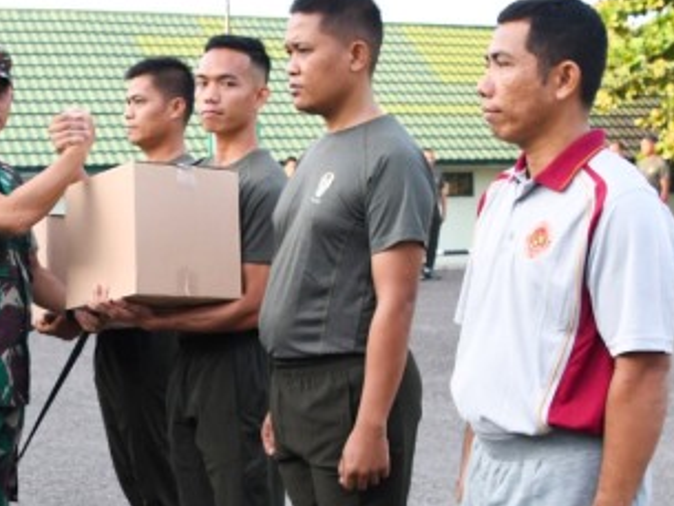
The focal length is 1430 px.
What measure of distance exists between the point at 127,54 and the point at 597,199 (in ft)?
98.0

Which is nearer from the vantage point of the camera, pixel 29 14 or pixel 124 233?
pixel 124 233

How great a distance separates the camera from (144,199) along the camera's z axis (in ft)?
13.5

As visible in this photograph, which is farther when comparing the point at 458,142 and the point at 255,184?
the point at 458,142

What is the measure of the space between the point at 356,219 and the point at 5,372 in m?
1.23

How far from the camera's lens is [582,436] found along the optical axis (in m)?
2.87

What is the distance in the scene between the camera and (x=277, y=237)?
406cm

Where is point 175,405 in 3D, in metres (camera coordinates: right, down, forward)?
(-0.52, 0.49, 4.62)

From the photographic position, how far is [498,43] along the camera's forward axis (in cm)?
306

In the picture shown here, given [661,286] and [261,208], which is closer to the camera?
[661,286]

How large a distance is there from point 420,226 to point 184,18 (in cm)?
3161

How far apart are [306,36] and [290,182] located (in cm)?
41

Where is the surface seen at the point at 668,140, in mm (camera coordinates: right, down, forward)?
(6394, -2176, 28608)

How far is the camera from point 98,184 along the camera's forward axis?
4.27 meters

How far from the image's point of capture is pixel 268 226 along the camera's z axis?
450 cm

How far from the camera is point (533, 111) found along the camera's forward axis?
3008 millimetres

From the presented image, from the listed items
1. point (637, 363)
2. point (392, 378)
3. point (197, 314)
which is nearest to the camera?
point (637, 363)

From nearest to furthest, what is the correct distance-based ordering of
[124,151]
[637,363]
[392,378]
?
[637,363]
[392,378]
[124,151]

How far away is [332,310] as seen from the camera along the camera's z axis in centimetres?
377

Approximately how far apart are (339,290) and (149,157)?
5.62ft

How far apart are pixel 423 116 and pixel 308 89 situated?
2940 cm

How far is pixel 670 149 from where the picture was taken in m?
28.6

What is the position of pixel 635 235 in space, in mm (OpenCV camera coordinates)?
(557, -32, 2760)
